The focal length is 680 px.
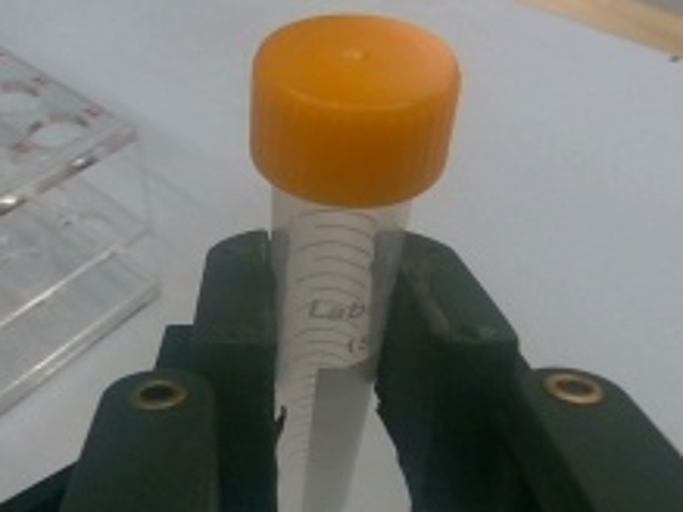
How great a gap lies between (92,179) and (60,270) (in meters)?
0.090

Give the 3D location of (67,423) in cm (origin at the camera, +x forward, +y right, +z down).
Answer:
(19.9, -8.5, 5.1)

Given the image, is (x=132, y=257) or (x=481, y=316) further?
(x=132, y=257)

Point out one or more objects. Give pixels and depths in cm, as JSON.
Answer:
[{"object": "orange-capped tube", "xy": [341, 282], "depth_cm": 7.3}]

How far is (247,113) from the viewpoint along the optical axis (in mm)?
322

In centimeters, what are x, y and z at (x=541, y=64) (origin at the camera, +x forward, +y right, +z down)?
(37.7, 10.5, -10.1)

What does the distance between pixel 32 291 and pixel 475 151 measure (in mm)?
203

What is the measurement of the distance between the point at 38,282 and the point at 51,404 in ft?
0.128

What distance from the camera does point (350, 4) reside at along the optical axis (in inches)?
16.01

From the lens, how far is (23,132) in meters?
0.185

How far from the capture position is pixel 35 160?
0.581ft

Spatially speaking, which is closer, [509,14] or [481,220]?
[481,220]

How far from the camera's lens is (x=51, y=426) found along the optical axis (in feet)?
0.651

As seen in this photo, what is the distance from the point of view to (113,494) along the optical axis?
56 millimetres

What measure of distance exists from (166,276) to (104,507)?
0.647 ft

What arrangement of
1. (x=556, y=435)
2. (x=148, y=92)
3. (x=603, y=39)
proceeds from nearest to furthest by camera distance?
(x=556, y=435) < (x=148, y=92) < (x=603, y=39)

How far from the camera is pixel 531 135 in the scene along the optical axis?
32.9 cm

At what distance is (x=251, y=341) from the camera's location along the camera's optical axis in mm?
73
